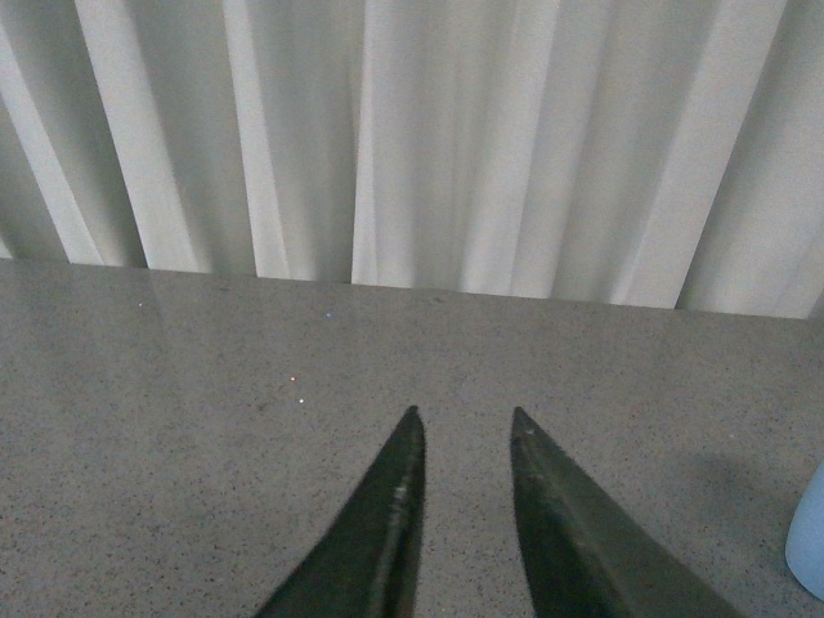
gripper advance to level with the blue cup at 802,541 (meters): 0.14
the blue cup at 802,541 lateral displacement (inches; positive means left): -10
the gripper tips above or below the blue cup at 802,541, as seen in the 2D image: above
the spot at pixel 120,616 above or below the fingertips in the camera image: below
